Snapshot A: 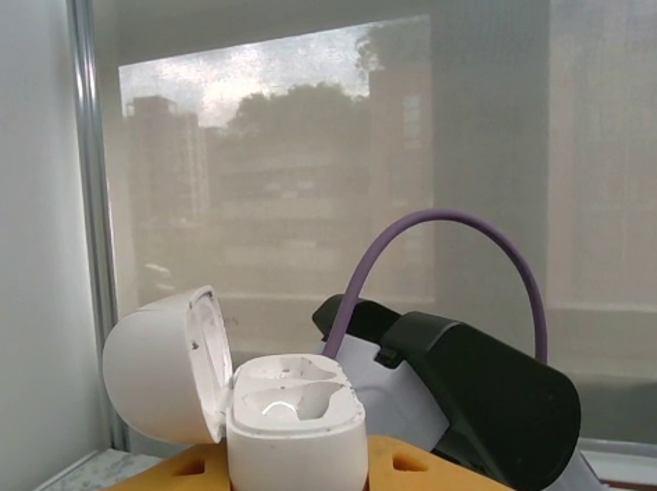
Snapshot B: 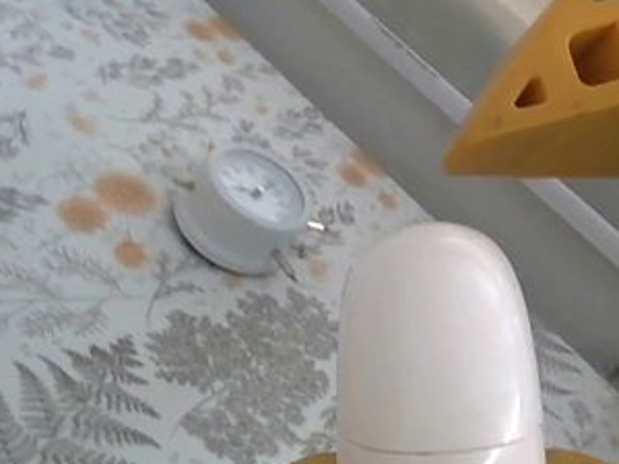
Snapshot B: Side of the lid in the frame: right.
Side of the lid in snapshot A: left.
